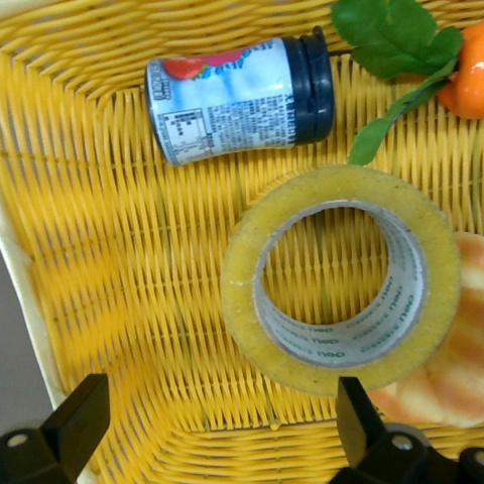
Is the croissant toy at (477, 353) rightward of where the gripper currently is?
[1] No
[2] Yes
2
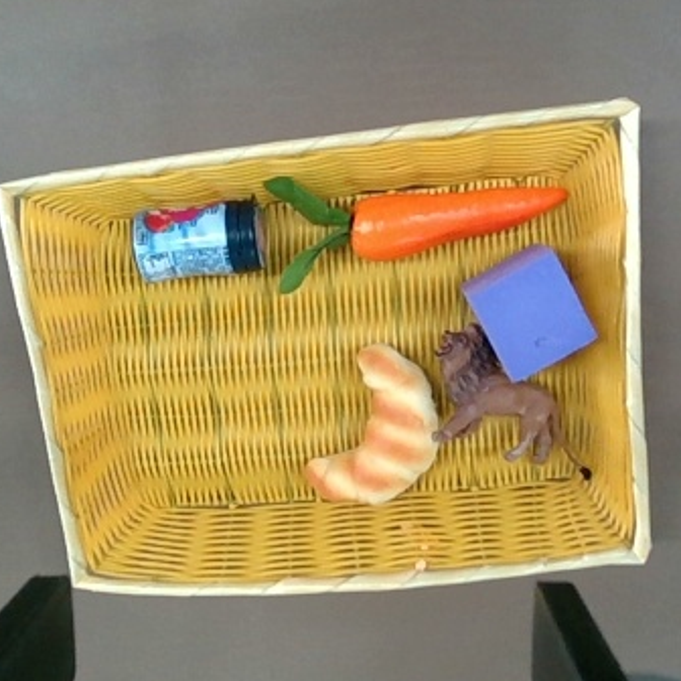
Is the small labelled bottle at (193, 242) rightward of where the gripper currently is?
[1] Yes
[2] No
2
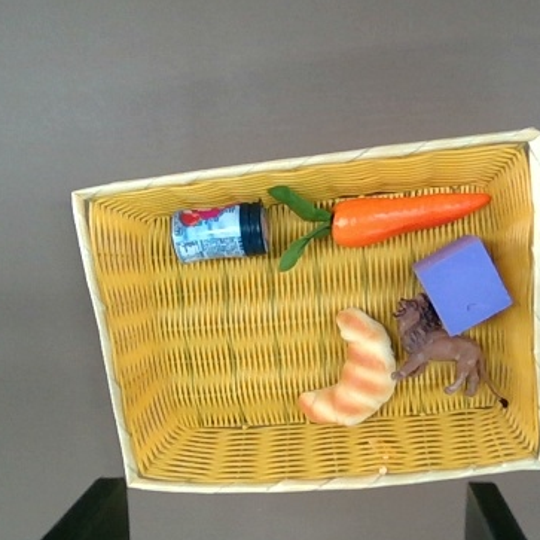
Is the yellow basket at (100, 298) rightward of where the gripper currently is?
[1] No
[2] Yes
1
